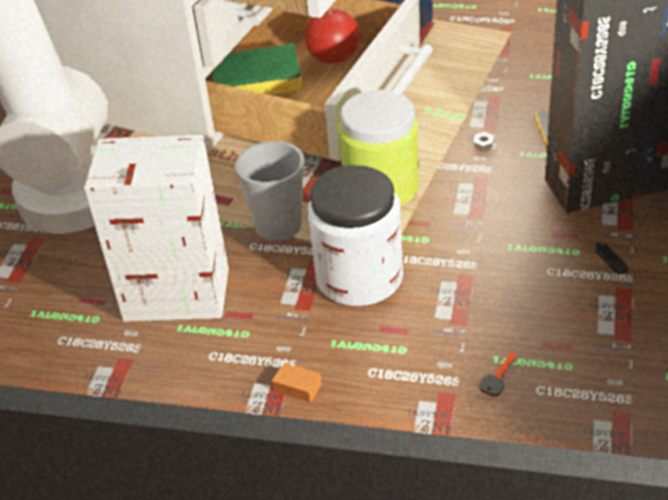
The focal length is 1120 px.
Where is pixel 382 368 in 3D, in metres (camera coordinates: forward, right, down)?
(1.021, 0.044, 0.107)

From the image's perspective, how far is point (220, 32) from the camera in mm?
1207

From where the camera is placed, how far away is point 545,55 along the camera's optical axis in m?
1.366

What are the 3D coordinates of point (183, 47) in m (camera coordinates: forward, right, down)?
(1.190, -0.160, -0.215)

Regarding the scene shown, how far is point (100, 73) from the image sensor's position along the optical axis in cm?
127.5

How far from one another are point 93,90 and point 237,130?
17.5 centimetres

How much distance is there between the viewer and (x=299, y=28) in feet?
4.650

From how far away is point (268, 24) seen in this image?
1435 mm

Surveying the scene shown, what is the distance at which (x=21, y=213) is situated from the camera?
119.6 cm

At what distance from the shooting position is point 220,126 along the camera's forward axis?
1.273m

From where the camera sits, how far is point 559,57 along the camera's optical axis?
1072 mm

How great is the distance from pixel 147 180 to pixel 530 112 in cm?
50.6

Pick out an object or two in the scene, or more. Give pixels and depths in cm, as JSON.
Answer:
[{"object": "key", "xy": [497, 380], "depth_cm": 99.6}, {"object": "plug", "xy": [610, 258], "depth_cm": 109.3}, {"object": "jar", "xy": [382, 138], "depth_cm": 111.2}]
